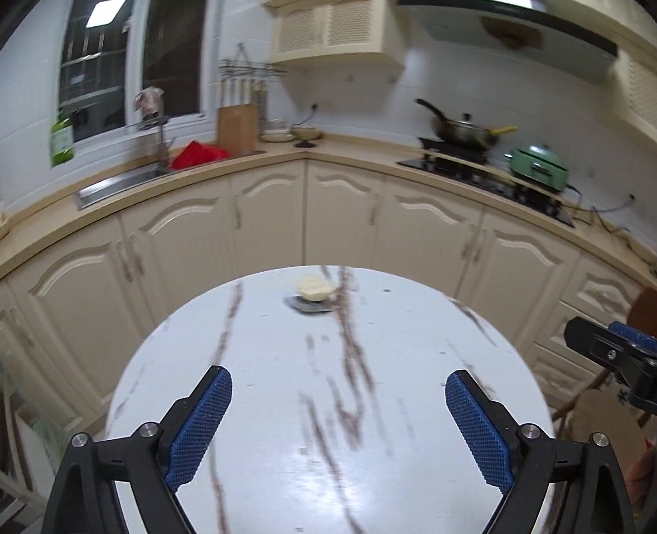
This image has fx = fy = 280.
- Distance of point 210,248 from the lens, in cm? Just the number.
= 109.8
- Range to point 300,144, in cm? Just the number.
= 148.7
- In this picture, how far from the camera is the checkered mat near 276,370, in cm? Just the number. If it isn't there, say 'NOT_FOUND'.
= NOT_FOUND
